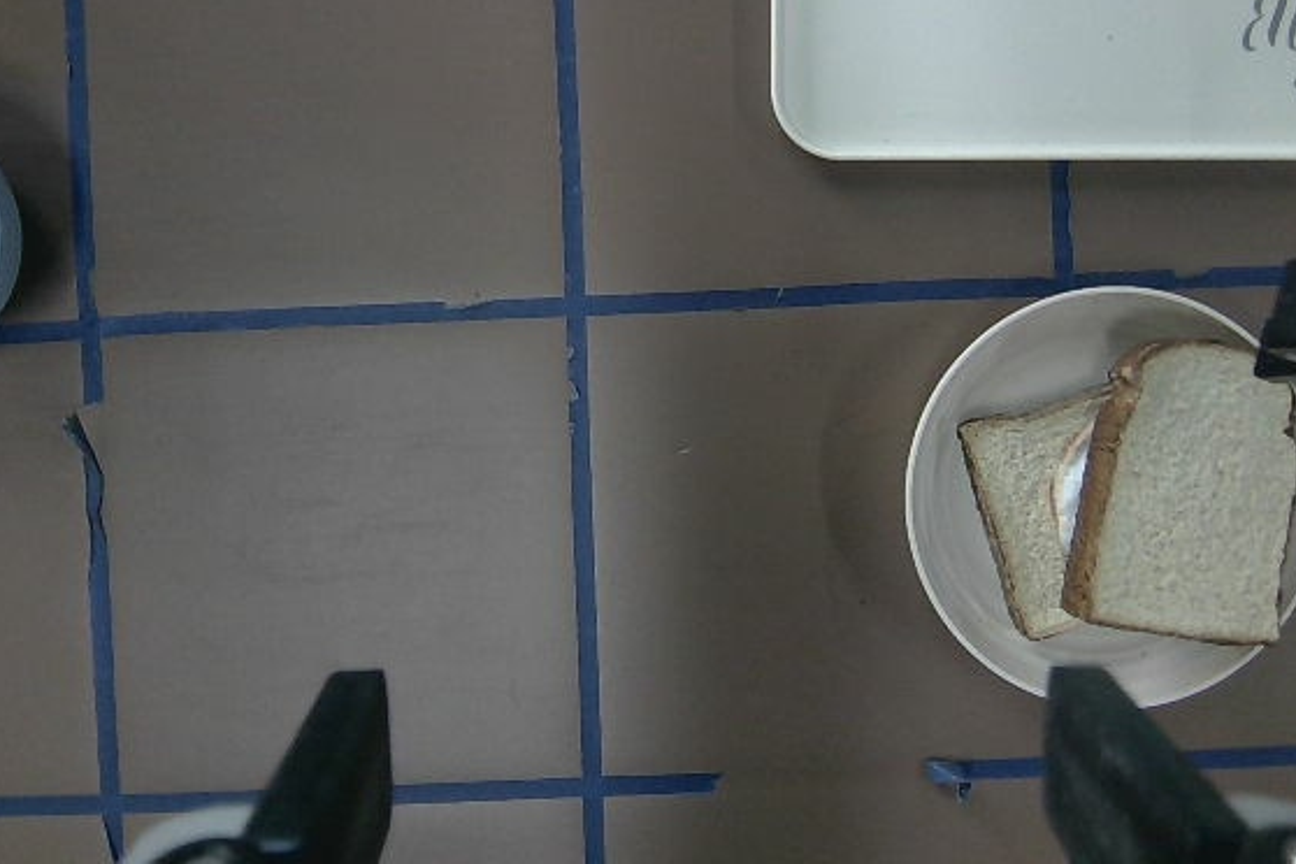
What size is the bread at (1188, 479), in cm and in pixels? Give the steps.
Physical span: about 13.1 cm
Opposite edges: (1167, 632), (1208, 343)
Span in pixels = sqrt((1208 - 1167)^2 + (632 - 343)^2) = 292 px
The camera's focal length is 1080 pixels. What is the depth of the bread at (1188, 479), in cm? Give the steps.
Distance = focal length * physical span / span in pixels = 1080 * 13.1 / 292 = 48.5 cm
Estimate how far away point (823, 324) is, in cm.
52.8
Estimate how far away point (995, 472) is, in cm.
50.9
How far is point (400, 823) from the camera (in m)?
0.531
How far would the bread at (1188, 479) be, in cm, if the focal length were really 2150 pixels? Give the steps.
Distance = focal length * physical span / span in pixels = 2150 * 13.1 / 292 = 96.5 cm
